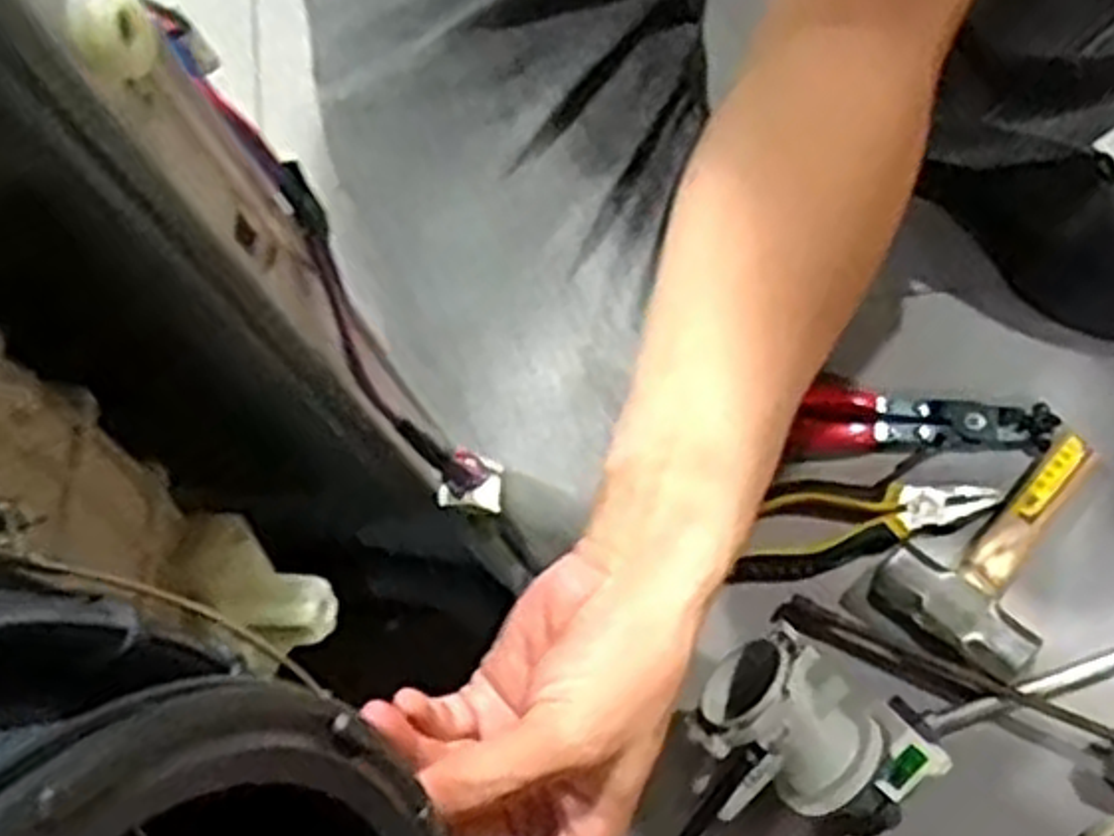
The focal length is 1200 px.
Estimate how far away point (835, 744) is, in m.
0.677
